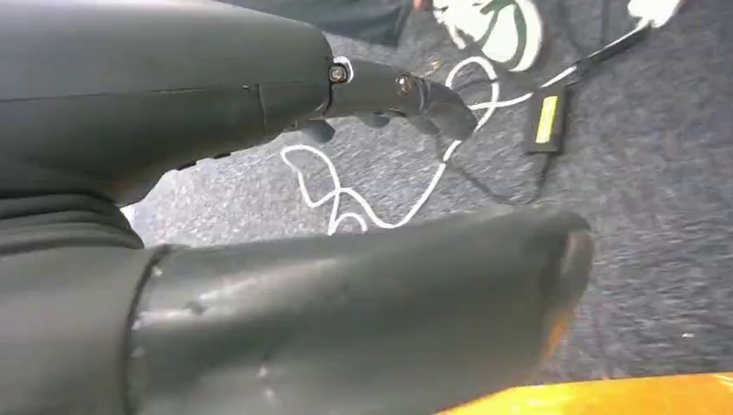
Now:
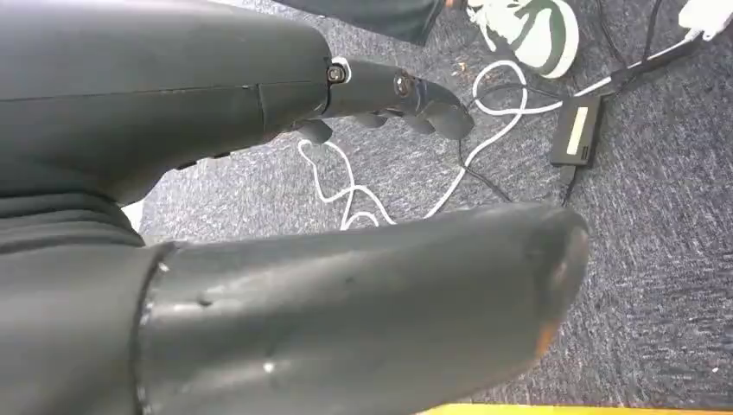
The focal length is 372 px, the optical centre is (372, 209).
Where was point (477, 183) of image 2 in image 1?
[457, 177]
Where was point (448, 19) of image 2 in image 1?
[417, 21]
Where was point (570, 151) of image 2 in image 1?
[541, 140]
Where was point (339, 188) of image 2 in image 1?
[325, 192]
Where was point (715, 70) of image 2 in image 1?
[666, 54]
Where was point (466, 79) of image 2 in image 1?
[440, 77]
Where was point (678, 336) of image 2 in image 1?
[651, 307]
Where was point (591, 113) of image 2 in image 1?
[559, 102]
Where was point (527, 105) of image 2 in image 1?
[499, 99]
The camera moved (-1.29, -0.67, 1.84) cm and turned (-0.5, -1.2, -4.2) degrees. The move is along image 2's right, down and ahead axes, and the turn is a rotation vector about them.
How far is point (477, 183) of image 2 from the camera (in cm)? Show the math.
Same point in image 1: (457, 177)
Lens distortion: small
Without the rotation = (457, 177) rotated by (0.5, 1.2, 4.2) degrees = (468, 180)
Shift in x = 468 − 477 = -9 px, too small to triangulate
Depth ≈ 63.1 cm
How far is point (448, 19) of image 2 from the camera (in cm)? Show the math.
Same point in image 1: (417, 21)
Lens distortion: small
Without the rotation = (417, 21) rotated by (0.5, 1.2, 4.2) degrees = (439, 20)
Shift in x = 439 − 448 = -9 px, too small to triangulate
Depth ≈ 73.2 cm
